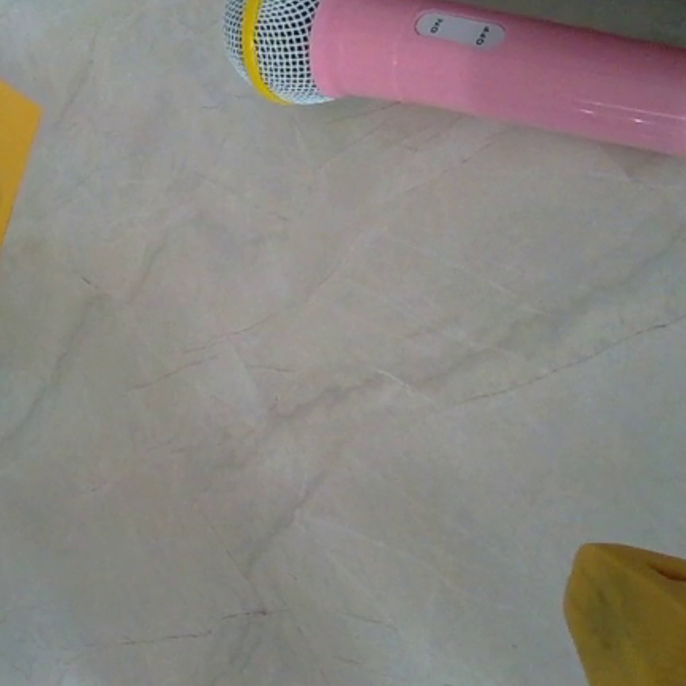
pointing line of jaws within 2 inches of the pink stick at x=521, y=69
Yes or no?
No.
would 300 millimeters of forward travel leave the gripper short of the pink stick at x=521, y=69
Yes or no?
No.
